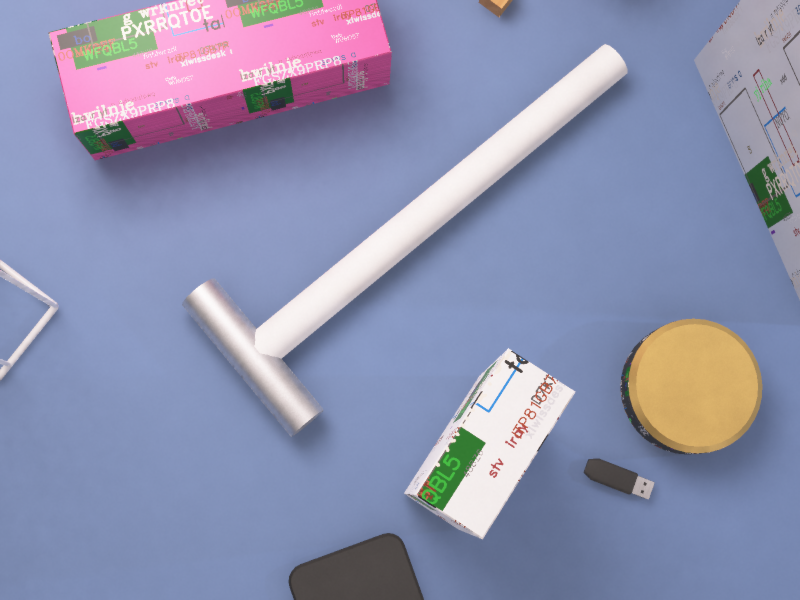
the can at pixel [691, 387] observed depth (centimeters): 84.5
the spot at pixel [502, 159] rearward offset from the box at pixel [489, 443] (centimeters): 17.5
depth at the USB stick at pixel [618, 478] (centimeters): 86.3
Euclidean the USB stick at pixel [618, 478]–the spot at pixel [617, 305] (centimeters): 11.3
the spot at pixel [66, 367] camera range (centimeters): 87.0
the spot at pixel [628, 165] camera range (centimeters): 89.9
